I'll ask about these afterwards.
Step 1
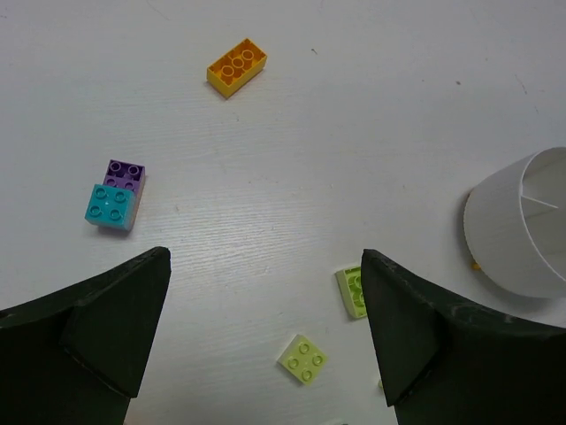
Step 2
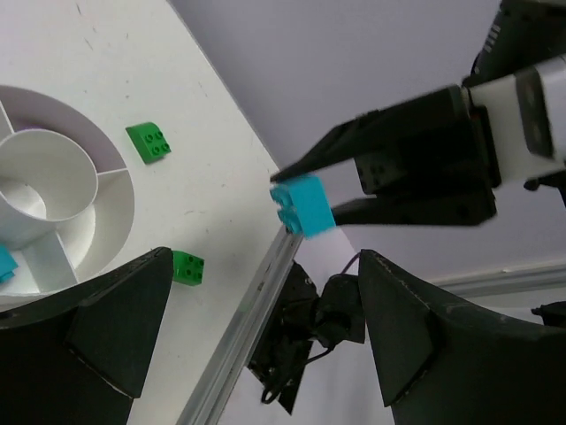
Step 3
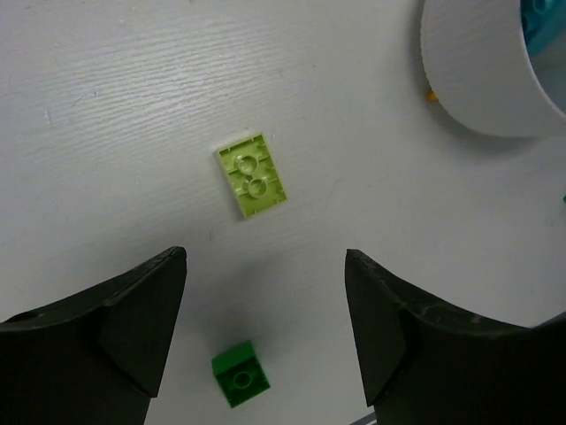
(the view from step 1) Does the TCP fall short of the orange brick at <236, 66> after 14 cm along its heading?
yep
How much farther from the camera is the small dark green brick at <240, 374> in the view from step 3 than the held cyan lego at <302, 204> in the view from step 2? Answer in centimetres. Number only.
4.6
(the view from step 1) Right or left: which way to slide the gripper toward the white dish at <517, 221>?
right
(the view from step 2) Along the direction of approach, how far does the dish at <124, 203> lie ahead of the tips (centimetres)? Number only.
11.6
